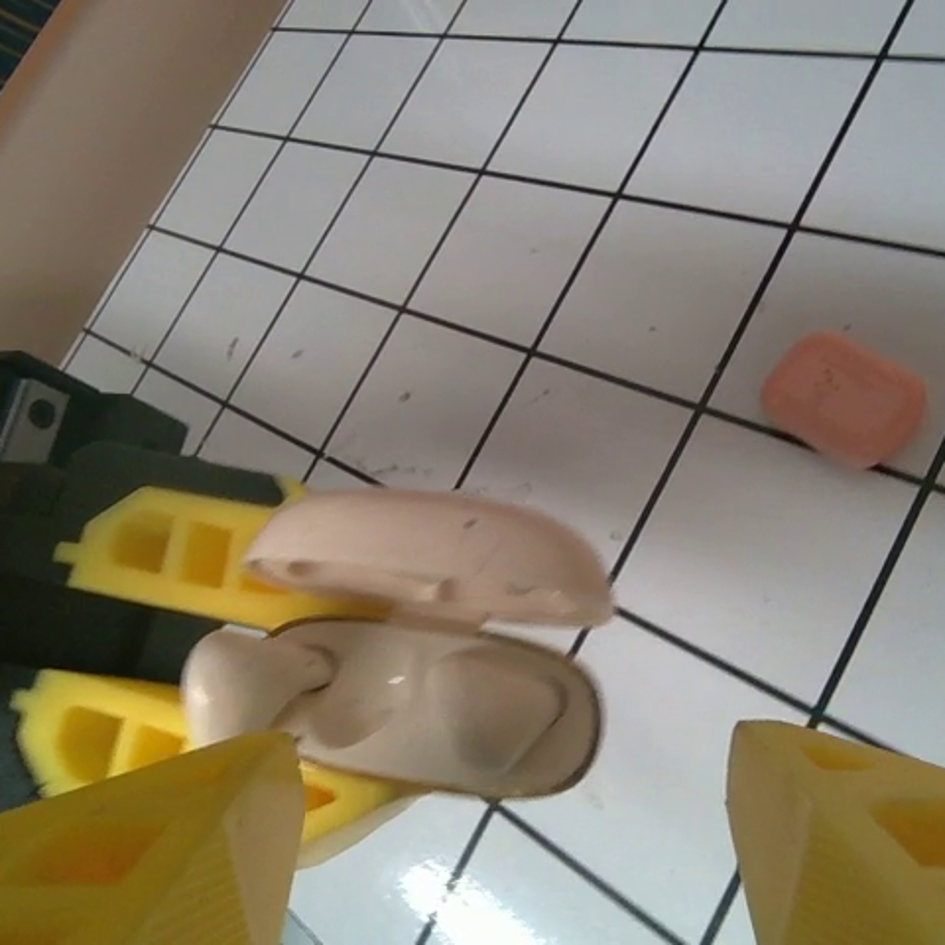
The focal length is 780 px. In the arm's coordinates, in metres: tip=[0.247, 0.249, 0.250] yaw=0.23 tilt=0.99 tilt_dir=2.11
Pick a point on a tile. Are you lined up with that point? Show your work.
Tile: pixel (751, 128)
Spot straight below the gripper: (561, 778)
Error right in the image ≈ 0.042 m
Error up in the image ≈ 0.327 m
Image right, in the arm's axes = (cos(yaw), sin(yaw)) = (cos(0.23), sin(0.23)) = (0.974, 0.228)
Image up, in the arm's axes = (-sin(yaw), cos(yaw)) = (-0.228, 0.974)
Move = error right · image right + error up · image up = 0.042 · (0.974, 0.228) + 0.327 · (-0.228, 0.974) = (-0.034, 0.328) m
New position = tip + move = (0.247, 0.249) + (-0.034, 0.328) = (0.213, 0.577) m
Length of the move = √((-0.034)² + 0.328²) = 0.330 m
Lined up (within 0.02 m)? 0.330 ≥ 0.02, so no
